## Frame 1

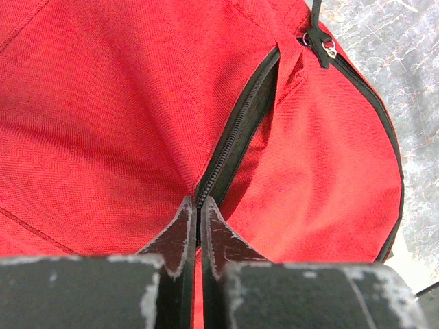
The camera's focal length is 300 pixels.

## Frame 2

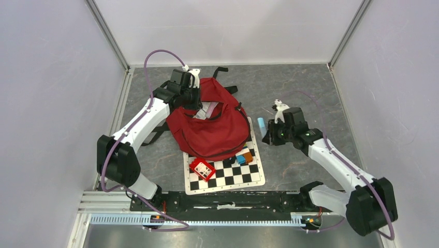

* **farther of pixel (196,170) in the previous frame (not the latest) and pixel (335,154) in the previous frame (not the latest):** pixel (335,154) in the previous frame (not the latest)
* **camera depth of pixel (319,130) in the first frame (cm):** 25.7
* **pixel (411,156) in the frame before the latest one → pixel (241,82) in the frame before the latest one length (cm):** 29.3
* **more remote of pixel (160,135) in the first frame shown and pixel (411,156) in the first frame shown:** pixel (411,156) in the first frame shown
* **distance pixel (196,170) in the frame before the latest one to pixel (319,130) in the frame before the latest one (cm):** 12.3
